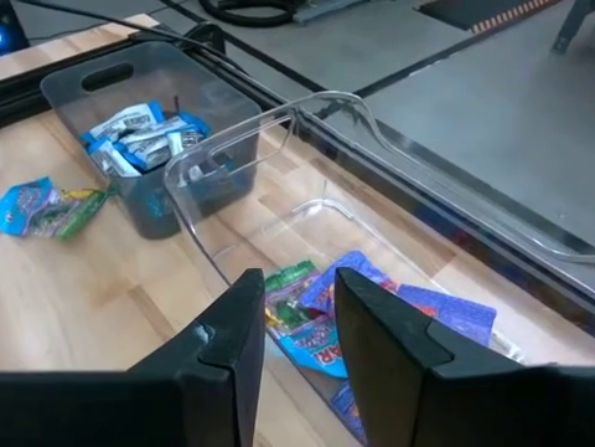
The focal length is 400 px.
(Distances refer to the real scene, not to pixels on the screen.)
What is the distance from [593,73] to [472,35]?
0.701 m

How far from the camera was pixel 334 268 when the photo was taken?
318mm

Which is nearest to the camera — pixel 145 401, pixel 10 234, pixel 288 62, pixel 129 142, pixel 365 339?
pixel 145 401

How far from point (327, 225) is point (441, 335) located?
30.0 centimetres

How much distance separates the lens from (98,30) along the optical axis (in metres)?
0.617

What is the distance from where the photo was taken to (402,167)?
40.3 centimetres

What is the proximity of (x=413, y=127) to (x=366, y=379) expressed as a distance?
1.990 meters

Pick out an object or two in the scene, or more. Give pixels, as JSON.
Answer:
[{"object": "clear bin", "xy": [409, 198]}]

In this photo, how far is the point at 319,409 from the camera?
263mm

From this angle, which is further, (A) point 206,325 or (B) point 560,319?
(B) point 560,319

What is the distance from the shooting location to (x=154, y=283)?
12.59 inches

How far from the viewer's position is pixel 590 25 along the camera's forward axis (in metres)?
2.716

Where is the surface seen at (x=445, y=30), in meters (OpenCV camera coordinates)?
(0.947, -1.238, 2.632)

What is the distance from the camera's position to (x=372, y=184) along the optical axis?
40.3 cm

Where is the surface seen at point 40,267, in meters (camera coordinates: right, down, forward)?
(-0.216, 0.037, 0.323)

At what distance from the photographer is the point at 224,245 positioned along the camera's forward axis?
1.146 feet

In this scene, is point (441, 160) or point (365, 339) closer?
point (365, 339)

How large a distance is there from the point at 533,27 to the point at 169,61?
301.1cm
